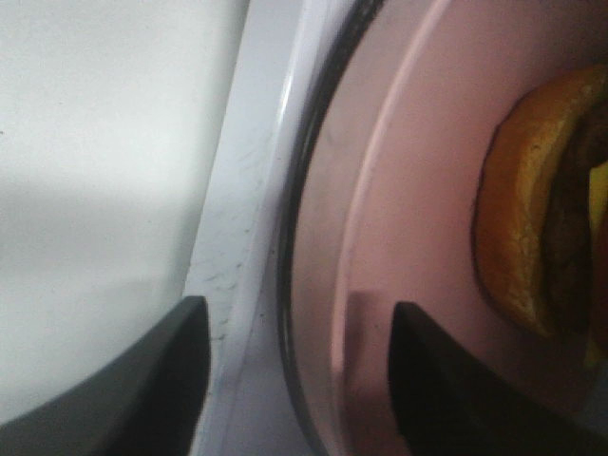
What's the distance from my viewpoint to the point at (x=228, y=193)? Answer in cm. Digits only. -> 13.1
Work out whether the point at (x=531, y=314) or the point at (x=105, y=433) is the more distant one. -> point at (x=531, y=314)
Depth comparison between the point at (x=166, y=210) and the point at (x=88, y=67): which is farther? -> point at (x=166, y=210)
